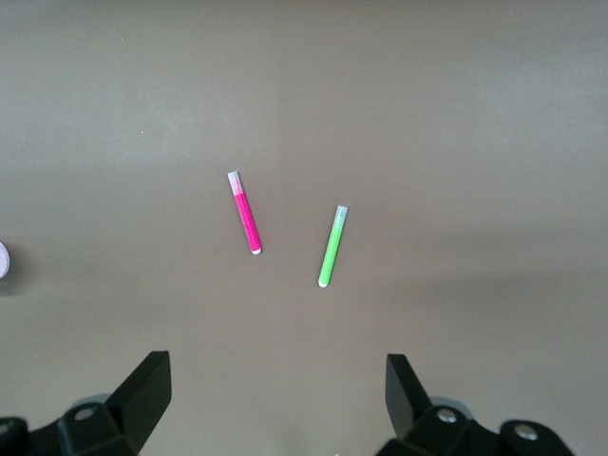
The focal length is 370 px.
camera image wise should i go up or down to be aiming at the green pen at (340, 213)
up

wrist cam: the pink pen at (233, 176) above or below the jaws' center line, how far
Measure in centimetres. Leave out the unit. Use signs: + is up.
9.4

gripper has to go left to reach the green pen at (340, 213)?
No

